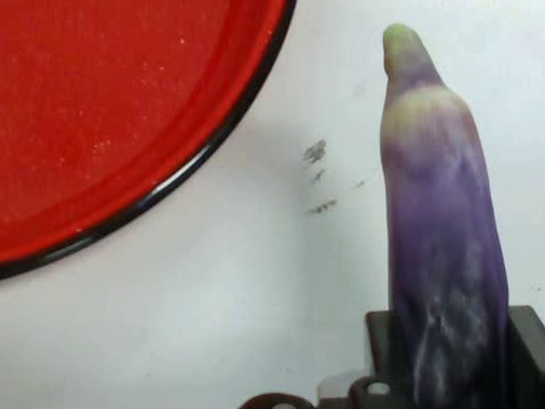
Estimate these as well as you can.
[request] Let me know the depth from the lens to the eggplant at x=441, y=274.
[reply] 0.184 meters
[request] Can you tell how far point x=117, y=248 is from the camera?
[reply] 0.287 meters
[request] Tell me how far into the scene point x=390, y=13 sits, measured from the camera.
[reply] 0.320 meters
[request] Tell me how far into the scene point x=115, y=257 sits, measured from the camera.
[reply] 0.286 meters
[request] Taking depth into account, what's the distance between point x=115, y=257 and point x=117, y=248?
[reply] 0.003 meters
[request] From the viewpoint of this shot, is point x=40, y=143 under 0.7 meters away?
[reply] Yes
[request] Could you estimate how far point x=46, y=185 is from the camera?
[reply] 0.286 meters
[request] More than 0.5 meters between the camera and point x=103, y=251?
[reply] No
